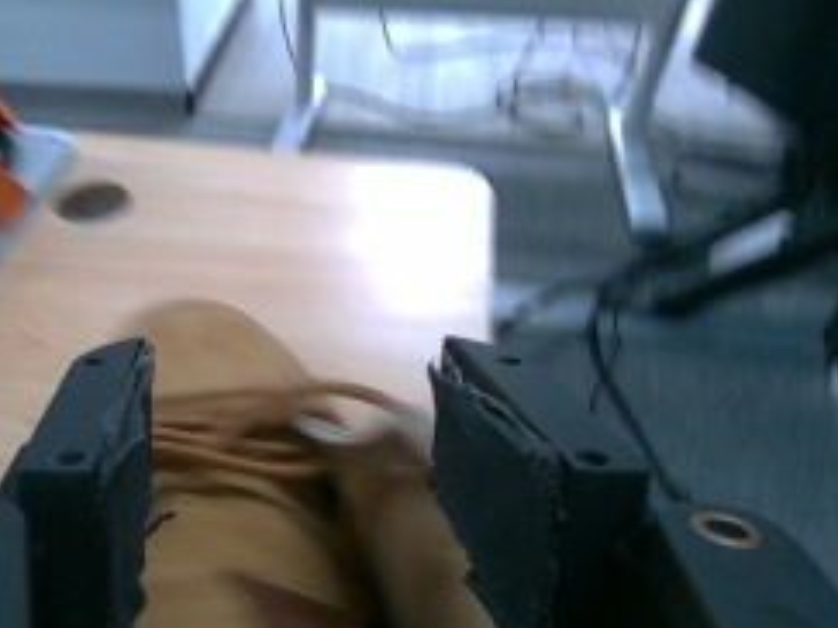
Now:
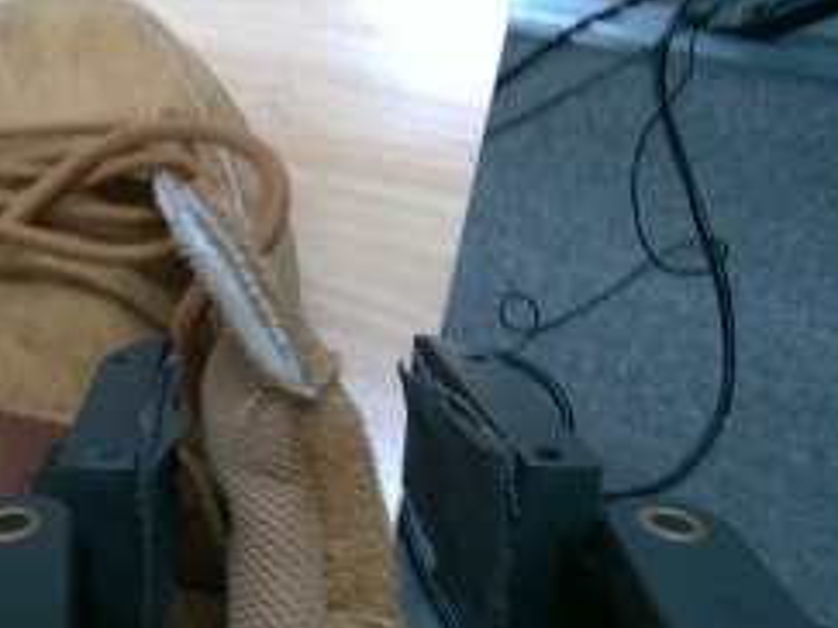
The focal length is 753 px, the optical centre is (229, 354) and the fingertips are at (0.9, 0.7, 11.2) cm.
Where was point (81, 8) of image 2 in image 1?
[206, 315]
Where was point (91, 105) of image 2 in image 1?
[227, 377]
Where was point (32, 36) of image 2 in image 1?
[175, 335]
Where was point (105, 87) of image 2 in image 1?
[234, 365]
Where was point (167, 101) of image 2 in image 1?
[279, 373]
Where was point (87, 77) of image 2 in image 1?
[220, 359]
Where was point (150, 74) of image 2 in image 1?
[262, 355]
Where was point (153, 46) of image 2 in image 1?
[260, 338]
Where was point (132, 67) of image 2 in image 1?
[249, 351]
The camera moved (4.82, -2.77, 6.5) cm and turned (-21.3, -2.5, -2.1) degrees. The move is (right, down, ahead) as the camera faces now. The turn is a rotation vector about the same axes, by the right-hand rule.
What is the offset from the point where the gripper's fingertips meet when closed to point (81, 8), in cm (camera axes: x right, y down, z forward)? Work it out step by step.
In image 1: (206, 315)
Lens distortion: small
With the camera's turn undone = (206, 315) rotated by (21.3, 2.5, 2.1) degrees = (246, 14)
Parallax in x = 246 - 81 = 165 px
Pixels from centre = 246 - 229 = 17 px
Depth = (focal length · move right - pixels from centre · move ahead) / parallax = (753 · 4.82 - 17 · 6.5) / 165 = (3629.46 - 110.5) / 165 = 3518.96 / 165 = 21.3 cm
Right of the camera = (x - centre x) · depth / focal length = (81 - 229) · 21.3 / 753 = -4.2 cm
Down from the camera = (y - centre y) · depth / focal length = (8 - 354) · 21.3 / 753 = -9.8 cm
From the fingertips = (right, down, depth) - fingertips = (-4.2, -9.8, 21.3) - (0.9, 0.7, 11.2) = (-5.1, -10.5, 10.1) cm
Is that point where the fingertips would close? no
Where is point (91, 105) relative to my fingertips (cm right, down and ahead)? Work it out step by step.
In image 1: (227, 377)
Lens distortion: small
With the camera's turn undone = (227, 377) rotated by (21.3, 2.5, 2.1) degrees = (266, 87)
Parallax in x = 266 - 91 = 175 px
Pixels from centre = 266 - 229 = 37 px
Depth = (focal length · move right - pixels from centre · move ahead) / parallax = (753 · 4.82 - 37 · 6.5) / 175 = (3629.46 - 240.5) / 175 = 3388.96 / 175 = 19.4 cm
Right of the camera = (x - centre x) · depth / focal length = (91 - 229) · 19.4 / 753 = -3.6 cm
Down from the camera = (y - centre y) · depth / focal length = (105 - 354) · 19.4 / 753 = -6.4 cm
From the fingertips = (right, down, depth) - fingertips = (-3.6, -6.4, 19.4) - (0.9, 0.7, 11.2) = (-4.5, -7.1, 8.2) cm
Is that point where the fingertips would close? no
